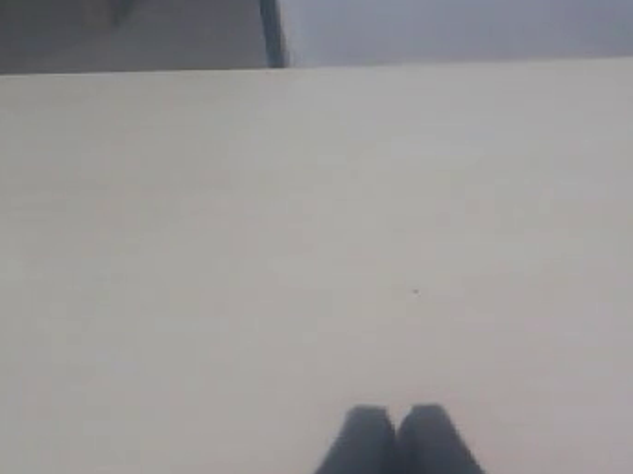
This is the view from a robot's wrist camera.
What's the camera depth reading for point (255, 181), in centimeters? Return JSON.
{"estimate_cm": 54.1}
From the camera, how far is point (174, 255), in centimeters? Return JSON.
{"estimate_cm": 48.4}
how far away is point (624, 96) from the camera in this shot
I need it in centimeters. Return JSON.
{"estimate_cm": 58.5}
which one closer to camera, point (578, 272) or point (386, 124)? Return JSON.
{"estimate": "point (578, 272)"}
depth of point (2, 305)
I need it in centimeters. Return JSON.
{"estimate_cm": 46.6}
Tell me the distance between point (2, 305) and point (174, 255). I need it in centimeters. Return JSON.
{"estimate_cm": 8.5}
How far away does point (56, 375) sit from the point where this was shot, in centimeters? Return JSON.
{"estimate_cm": 41.6}
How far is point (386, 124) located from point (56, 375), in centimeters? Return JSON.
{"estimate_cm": 26.8}
